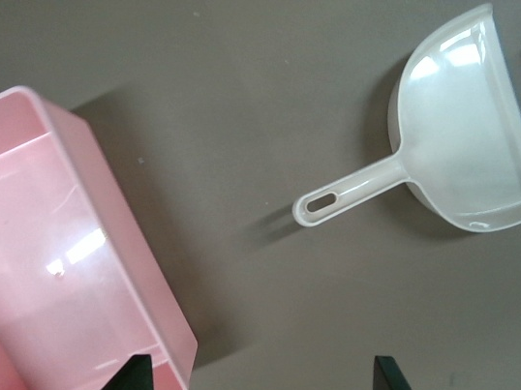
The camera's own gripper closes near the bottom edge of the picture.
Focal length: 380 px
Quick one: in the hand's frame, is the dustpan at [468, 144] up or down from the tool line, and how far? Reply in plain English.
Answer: In the end effector's frame, the vertical correction needed to align with the dustpan at [468, 144] is 5.6 inches up.
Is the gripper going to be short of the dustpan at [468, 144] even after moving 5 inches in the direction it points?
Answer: yep
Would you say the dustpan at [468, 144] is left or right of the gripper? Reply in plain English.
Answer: Relative to the end effector, the dustpan at [468, 144] falls on the right.
